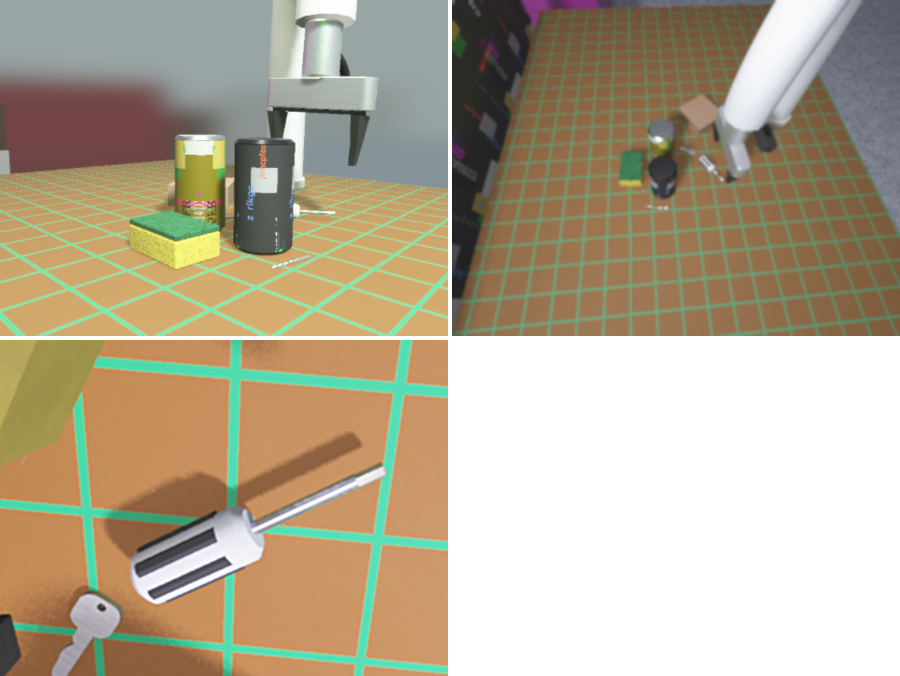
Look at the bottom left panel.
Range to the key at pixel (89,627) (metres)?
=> 0.221 metres.
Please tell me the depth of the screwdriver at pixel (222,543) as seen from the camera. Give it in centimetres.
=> 17.5 centimetres.
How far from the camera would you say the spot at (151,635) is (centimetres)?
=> 22.1 centimetres.
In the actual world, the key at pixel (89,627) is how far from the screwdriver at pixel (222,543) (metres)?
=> 0.081 metres.
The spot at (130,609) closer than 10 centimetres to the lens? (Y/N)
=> N.
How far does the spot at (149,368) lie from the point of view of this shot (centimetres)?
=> 18.2 centimetres.
